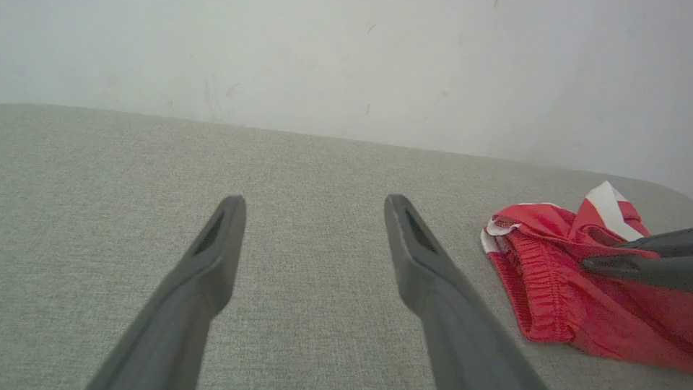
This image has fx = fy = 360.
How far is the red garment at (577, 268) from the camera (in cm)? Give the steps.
Real span ≈ 15.1 cm
Opposite edges: (511, 206), (685, 371)
Span in pixels = sqrt((685 - 511)^2 + (371 - 206)^2) = 240 px
Distance = focal length * real span / span in pixels = 360 * 15.1 / 240 = 22.6 cm
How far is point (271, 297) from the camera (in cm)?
21.8
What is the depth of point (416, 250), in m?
0.08
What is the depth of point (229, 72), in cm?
54.9
